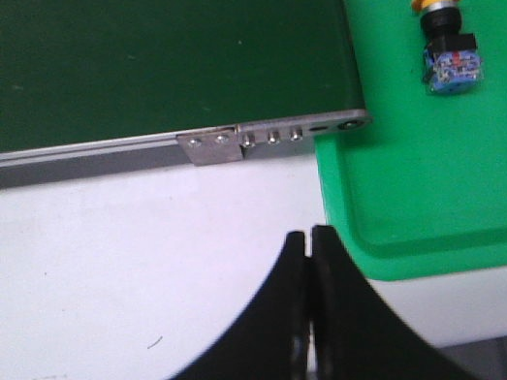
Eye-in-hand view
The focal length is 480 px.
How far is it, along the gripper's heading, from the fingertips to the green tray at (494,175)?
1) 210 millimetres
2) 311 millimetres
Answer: 1) 210 millimetres
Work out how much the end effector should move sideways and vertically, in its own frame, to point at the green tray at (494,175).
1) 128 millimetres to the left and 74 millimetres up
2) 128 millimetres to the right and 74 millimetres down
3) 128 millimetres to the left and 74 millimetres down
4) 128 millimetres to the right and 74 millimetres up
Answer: 2) 128 millimetres to the right and 74 millimetres down
